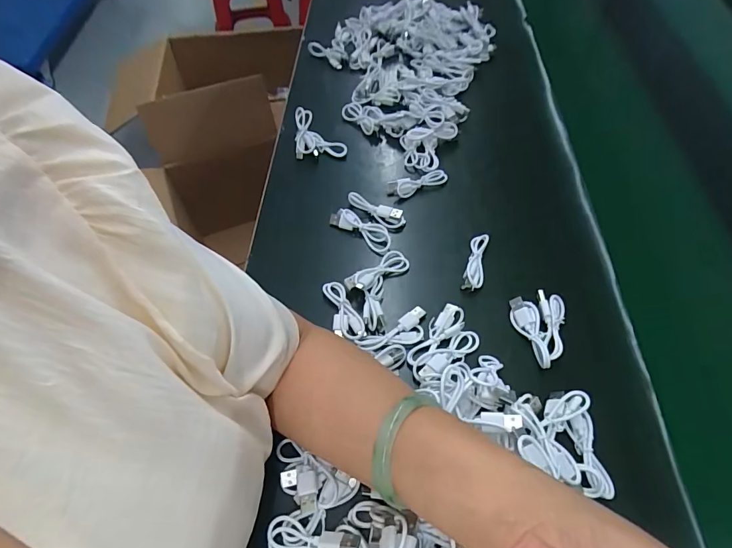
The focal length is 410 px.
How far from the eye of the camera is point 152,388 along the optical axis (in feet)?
0.573

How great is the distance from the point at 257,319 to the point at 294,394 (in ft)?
0.195

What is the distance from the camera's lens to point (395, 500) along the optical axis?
24.8 cm

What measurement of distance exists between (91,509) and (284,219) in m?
0.349

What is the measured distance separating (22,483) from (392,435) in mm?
174

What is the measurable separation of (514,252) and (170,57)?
149.4 centimetres

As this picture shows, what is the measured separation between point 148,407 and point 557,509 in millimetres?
203

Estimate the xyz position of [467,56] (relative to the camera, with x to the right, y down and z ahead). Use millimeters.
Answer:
(157, -337, 637)

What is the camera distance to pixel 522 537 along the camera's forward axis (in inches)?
8.28

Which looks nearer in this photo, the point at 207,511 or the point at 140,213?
the point at 140,213

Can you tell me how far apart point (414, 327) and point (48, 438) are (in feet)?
0.958

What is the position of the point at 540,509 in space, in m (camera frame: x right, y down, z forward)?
(0.090, 0.122, 0.212)

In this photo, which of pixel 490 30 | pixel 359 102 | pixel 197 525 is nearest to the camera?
pixel 197 525

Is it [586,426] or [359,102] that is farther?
[359,102]

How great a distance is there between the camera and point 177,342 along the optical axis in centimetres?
19.3

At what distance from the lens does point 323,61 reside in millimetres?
648

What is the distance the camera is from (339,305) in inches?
15.93

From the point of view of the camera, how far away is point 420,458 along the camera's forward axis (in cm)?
24.5

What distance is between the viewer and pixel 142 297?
0.178 metres

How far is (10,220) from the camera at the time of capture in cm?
14.0

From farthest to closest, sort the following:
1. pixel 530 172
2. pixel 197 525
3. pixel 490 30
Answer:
pixel 490 30 > pixel 530 172 > pixel 197 525

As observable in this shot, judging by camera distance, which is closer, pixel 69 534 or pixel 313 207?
pixel 69 534

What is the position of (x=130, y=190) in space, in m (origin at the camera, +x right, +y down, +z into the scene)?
(-0.092, -0.033, 0.162)
